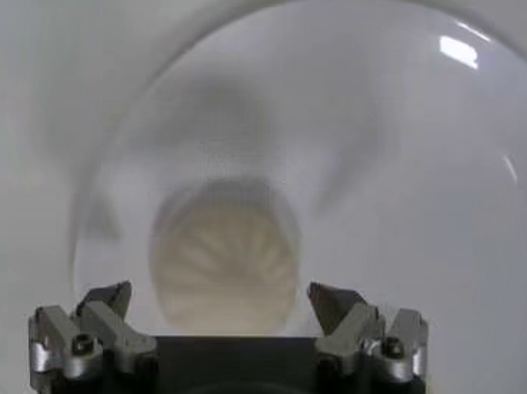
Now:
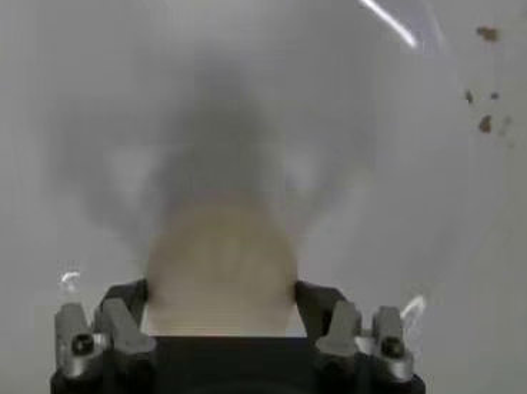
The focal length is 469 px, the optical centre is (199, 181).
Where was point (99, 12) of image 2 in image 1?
[269, 142]
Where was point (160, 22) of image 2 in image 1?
[323, 149]
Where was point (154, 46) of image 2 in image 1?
[318, 171]
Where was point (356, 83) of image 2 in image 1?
[501, 198]
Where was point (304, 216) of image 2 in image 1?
[456, 324]
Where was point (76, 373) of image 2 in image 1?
on the gripper
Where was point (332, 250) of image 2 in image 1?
[482, 356]
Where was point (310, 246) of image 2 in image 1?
[462, 352]
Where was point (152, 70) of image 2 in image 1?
[315, 193]
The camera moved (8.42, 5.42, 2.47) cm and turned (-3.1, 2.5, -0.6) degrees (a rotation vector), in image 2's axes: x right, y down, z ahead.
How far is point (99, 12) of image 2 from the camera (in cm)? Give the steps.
Same point in image 1: (269, 142)
Lens distortion: small
With the camera's turn undone = (269, 142) rotated by (3.1, -2.5, 0.6) degrees = (249, 117)
Disparity in x = 249 − 99 = 150 px
Pixels from centre = 249 − 199 = 50 px
Depth = (focal length × move right − pixels from centre × move ahead) / disparity = (469 × 8.42 − 50 × 2.47) / 150 = (3948.98 − 123.5) / 150 = 3825.48 / 150 = 25.5 cm
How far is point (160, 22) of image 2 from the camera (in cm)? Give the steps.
Same point in image 1: (323, 149)
Lens distortion: small
With the camera's turn undone = (323, 149) rotated by (3.1, -2.5, 0.6) degrees = (302, 125)
Disparity in x = 302 − 160 = 142 px
Pixels from centre = 302 − 199 = 103 px
Depth = (focal length × move right − pixels from centre × move ahead) / disparity = (469 × 8.42 − 103 × 2.47) / 142 = (3948.98 − 254.41) / 142 = 3694.57 / 142 = 26.0 cm
